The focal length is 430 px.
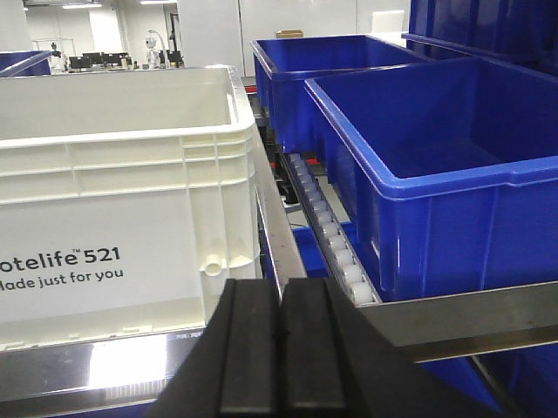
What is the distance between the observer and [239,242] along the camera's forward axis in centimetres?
42.1

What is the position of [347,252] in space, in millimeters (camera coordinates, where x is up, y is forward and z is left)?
(-77, 568, -91)

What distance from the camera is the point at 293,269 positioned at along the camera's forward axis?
0.469 meters

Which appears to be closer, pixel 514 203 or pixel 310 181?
pixel 514 203

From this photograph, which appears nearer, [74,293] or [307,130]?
[74,293]

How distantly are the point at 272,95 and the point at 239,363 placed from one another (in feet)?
2.581

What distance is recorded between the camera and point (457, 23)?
1000mm

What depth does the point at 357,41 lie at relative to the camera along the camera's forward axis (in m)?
1.215

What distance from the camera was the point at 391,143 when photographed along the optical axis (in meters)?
0.858

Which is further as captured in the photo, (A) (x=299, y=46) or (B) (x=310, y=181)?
(A) (x=299, y=46)

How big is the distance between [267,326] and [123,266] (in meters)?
0.346

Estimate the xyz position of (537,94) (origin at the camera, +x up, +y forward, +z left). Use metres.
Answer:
(0.156, 0.685, -0.407)

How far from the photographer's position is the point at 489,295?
0.467m

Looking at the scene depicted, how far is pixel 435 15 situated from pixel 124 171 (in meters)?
0.978

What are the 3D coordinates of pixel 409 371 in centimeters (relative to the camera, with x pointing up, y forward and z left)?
(-3.1, 7.6, -2.3)

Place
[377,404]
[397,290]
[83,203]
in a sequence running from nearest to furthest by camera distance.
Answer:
[377,404], [83,203], [397,290]

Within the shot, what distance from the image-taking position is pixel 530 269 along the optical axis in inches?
18.77

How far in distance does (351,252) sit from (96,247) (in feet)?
1.029

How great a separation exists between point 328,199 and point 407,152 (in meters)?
0.229

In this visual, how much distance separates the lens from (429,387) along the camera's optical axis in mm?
72

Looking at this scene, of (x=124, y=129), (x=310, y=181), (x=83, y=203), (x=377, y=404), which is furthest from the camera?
(x=310, y=181)

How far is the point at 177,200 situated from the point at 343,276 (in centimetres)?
23.8

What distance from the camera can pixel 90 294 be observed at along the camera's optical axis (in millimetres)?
415
